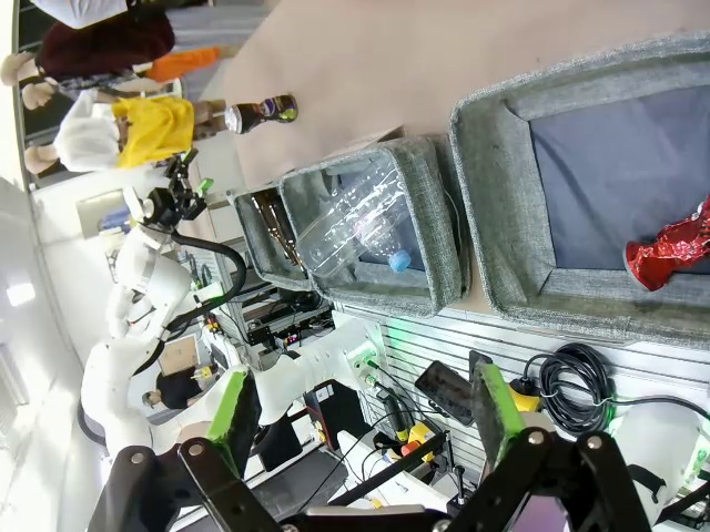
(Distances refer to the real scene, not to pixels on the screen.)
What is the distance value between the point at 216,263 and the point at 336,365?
146.5 centimetres

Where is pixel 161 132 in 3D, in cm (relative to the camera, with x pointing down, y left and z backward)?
(-84.2, 115.6, -210.5)

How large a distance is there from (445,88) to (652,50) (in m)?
0.285

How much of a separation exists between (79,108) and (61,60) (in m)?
0.722

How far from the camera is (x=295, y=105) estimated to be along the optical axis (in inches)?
29.09

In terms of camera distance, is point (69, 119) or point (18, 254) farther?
point (18, 254)

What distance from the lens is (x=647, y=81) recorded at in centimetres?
24.6

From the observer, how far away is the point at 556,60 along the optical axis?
1.043ft

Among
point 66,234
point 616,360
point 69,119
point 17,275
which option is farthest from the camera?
point 66,234

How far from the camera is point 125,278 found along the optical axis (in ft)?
2.663

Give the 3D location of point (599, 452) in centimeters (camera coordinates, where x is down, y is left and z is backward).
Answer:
(4.8, -6.6, -8.6)

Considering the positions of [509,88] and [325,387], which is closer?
[509,88]

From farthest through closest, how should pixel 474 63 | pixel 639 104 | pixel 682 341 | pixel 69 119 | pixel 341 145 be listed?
pixel 69 119
pixel 341 145
pixel 474 63
pixel 639 104
pixel 682 341

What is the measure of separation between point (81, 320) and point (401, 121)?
6095 mm

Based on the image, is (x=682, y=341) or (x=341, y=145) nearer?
(x=682, y=341)

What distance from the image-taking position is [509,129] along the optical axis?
1.251ft

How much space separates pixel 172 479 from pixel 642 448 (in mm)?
538

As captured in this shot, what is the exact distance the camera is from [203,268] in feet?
8.462

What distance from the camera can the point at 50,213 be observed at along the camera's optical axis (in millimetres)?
4694

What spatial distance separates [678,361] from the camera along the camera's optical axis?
0.412 metres

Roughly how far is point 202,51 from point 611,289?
2.661 metres

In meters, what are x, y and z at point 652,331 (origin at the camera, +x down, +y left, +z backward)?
(0.048, -0.242, -0.260)

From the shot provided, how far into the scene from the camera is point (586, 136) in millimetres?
322
